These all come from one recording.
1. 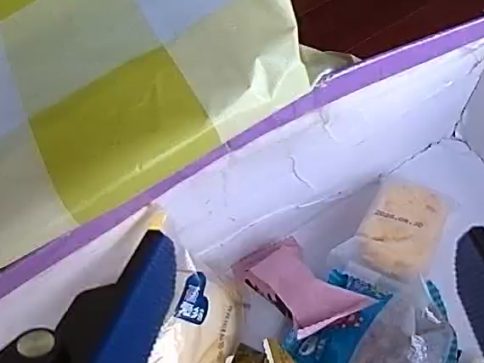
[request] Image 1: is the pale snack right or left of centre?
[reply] right
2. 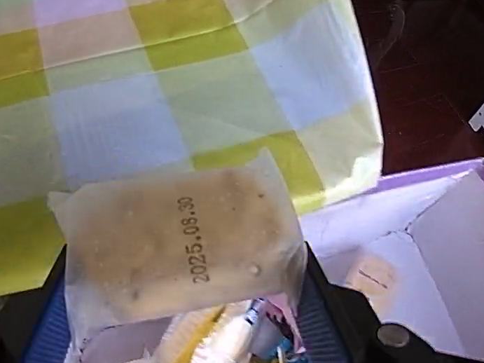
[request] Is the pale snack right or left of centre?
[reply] left
